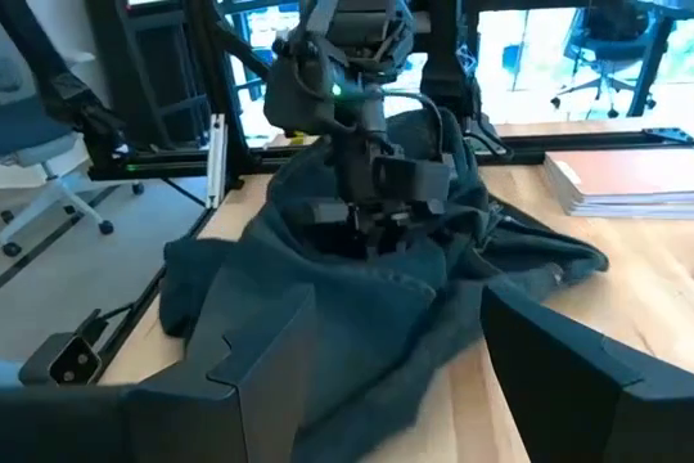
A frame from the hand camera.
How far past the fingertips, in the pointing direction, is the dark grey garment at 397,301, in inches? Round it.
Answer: 7 in
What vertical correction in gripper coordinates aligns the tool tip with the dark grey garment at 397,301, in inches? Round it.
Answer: down by 4 in
